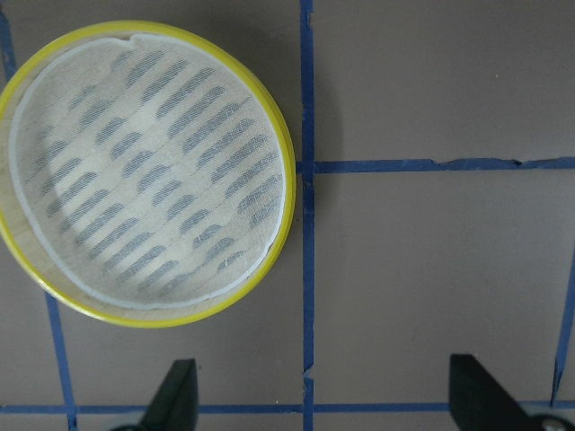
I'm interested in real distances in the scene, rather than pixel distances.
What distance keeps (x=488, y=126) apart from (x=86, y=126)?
1.045 feet

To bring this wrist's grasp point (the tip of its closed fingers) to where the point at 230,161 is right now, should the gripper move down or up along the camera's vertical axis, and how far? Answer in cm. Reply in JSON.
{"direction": "up", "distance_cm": 10.1}

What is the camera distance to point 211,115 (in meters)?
0.316

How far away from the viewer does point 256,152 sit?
0.321 metres

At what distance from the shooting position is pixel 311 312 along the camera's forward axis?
0.384 metres

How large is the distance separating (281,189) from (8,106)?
201 mm

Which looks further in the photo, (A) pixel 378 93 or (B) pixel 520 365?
(B) pixel 520 365

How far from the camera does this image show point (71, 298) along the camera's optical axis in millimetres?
321

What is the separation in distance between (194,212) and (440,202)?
0.207 metres

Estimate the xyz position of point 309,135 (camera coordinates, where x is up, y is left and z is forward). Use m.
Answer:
(0.067, -0.017, 0.343)

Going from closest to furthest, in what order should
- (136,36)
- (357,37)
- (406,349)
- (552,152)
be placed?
(136,36)
(357,37)
(552,152)
(406,349)

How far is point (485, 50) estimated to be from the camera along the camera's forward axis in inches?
12.78

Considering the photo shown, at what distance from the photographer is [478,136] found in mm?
342

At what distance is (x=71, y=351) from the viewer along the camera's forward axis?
39.8 centimetres

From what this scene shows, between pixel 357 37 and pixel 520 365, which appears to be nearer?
pixel 357 37

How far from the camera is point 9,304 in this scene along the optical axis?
1.268 feet

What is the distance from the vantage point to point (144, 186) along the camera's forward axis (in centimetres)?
33.3

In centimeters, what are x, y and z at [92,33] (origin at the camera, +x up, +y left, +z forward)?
(12.3, 13.1, 27.9)

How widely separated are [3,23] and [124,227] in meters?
0.186

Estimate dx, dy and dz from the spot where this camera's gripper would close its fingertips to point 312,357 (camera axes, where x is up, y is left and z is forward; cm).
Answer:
(-7.6, -1.0, 23.5)

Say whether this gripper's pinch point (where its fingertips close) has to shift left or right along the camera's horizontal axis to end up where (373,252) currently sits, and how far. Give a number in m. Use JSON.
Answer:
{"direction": "right", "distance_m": 0.062}

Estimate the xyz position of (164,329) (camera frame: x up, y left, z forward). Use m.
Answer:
(-0.105, 0.116, 0.391)

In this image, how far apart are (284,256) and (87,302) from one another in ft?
0.536

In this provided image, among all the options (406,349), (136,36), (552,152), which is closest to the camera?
(136,36)

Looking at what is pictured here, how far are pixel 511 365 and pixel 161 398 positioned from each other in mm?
381

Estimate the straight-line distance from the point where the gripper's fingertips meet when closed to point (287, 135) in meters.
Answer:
0.186

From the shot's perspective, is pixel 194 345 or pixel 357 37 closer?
pixel 357 37
